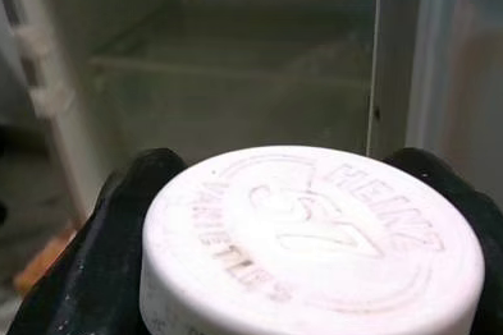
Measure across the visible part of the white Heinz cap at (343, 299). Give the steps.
True span: about 3.8 cm
Edge pixels: (140, 299), (479, 299)
Span in pixels = 479 - 140 = 339 px
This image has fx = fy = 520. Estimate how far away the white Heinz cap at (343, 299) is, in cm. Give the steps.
Distance = focal length * true span / span in pixels = 520 * 3.8 / 339 = 5.8 cm
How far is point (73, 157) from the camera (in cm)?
68.9
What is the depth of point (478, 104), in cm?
33.9
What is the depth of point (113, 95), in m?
0.714
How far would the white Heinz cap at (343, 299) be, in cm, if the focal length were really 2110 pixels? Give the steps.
Distance = focal length * true span / span in pixels = 2110 * 3.8 / 339 = 23.7 cm
